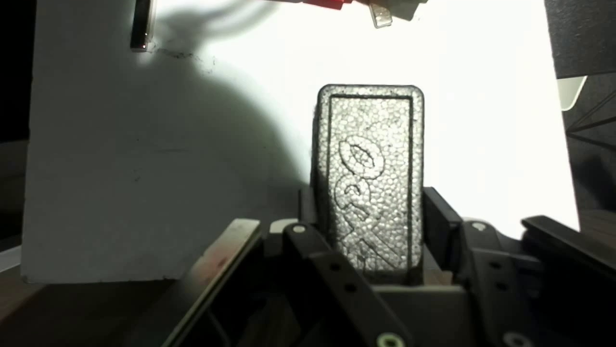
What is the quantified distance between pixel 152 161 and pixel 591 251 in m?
0.202

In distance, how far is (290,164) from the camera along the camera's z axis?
0.192 metres

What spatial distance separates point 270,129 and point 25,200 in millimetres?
151

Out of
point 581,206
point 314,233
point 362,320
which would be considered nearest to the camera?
point 362,320

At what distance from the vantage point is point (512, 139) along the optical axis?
0.180 m

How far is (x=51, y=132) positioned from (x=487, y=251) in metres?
0.240

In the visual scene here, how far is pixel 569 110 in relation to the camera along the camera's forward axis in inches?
39.06

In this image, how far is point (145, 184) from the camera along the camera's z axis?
0.200 meters

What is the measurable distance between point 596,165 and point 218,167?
1197 mm

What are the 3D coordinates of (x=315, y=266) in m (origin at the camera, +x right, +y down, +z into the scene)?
(0.002, 0.025, 0.095)

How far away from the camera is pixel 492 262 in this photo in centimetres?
9.7

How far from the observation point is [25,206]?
0.680 ft

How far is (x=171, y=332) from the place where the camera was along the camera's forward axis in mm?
78

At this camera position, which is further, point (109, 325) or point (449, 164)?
point (109, 325)

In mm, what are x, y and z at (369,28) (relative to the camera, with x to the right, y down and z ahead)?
(34, -80, 196)

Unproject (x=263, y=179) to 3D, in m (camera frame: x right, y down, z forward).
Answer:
(-0.024, 0.003, 0.192)

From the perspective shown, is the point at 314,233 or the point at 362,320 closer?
the point at 362,320

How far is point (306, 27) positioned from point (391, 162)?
9.6 centimetres

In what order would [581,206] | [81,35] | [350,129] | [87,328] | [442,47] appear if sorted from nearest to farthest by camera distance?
[350,129]
[442,47]
[81,35]
[87,328]
[581,206]

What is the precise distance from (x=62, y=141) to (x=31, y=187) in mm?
32

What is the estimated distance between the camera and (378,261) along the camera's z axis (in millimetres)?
150

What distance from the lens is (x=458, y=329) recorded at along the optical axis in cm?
8.2

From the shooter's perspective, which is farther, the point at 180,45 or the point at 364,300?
the point at 180,45
